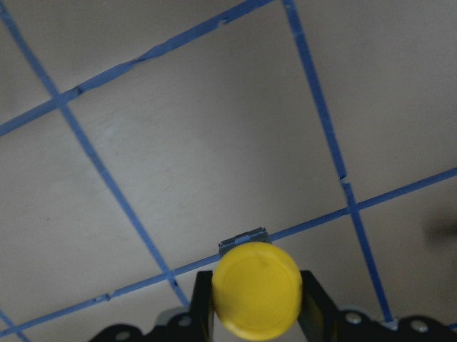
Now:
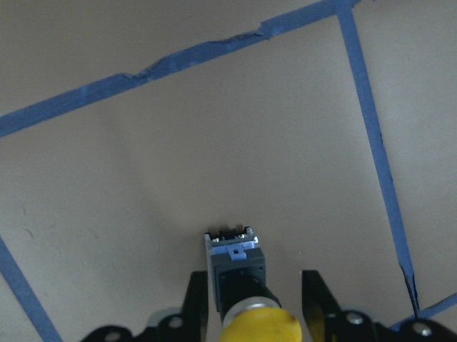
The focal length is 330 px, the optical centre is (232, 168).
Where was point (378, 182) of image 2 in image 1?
out of view
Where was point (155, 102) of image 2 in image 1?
out of view
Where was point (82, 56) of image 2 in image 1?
out of view
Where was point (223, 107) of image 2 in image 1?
out of view
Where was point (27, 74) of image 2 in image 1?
out of view
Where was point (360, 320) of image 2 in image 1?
on the gripper
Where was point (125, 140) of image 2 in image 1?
out of view
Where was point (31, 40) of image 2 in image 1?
out of view
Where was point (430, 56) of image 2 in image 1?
out of view
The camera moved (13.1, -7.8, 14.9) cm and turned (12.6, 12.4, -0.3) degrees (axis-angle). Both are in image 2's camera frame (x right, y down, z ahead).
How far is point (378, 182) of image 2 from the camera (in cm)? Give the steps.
Same point in image 1: out of view, so can't triangulate
Depth: about 22.8 cm
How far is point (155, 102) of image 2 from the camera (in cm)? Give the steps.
Same point in image 1: out of view, so can't triangulate
Depth: about 18.9 cm
